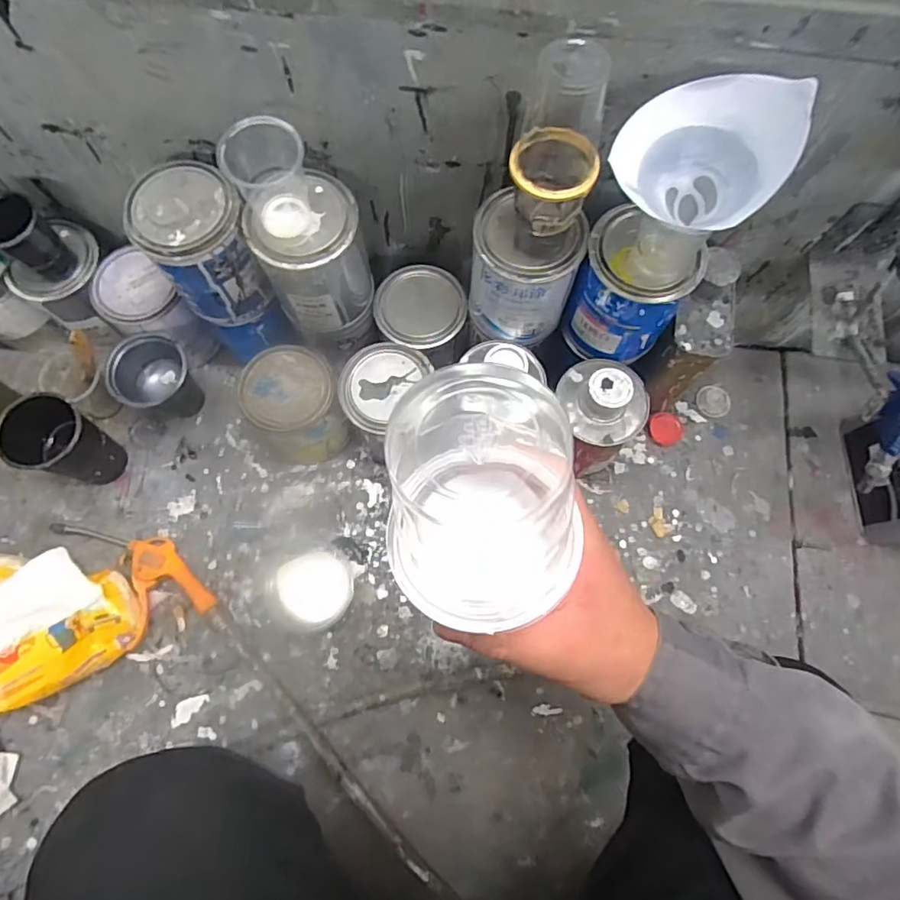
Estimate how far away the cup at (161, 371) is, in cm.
69.9
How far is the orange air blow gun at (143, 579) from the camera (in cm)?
67.2
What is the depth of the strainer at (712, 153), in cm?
41.9
